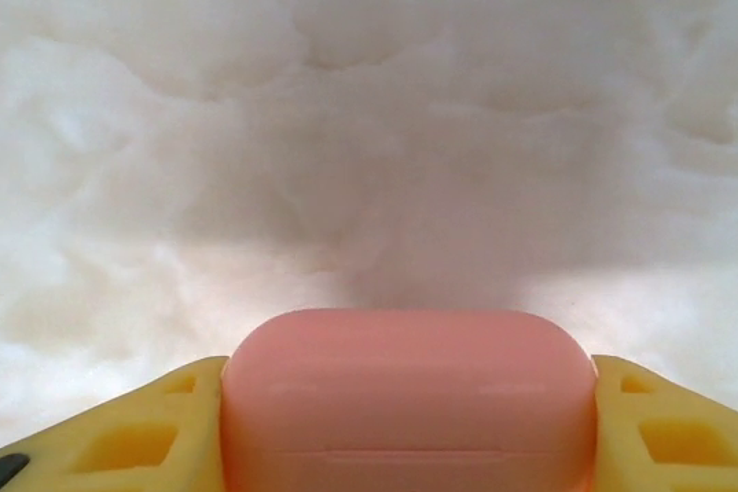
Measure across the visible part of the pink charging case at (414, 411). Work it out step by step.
Physical size ≈ 5.2 cm
Edges: (221, 411), (594, 411)
Size in pixels = 594 − 221 = 373 px
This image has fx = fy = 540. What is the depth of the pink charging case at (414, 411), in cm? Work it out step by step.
Depth = focal length × physical size / size in pixels = 540 × 5.2 / 373 = 7.5 cm
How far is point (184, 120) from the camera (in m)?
0.115
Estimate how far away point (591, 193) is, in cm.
11.2
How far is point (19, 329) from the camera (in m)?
0.130
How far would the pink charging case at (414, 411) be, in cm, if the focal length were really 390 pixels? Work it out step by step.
Depth = focal length × physical size / size in pixels = 390 × 5.2 / 373 = 5.4 cm
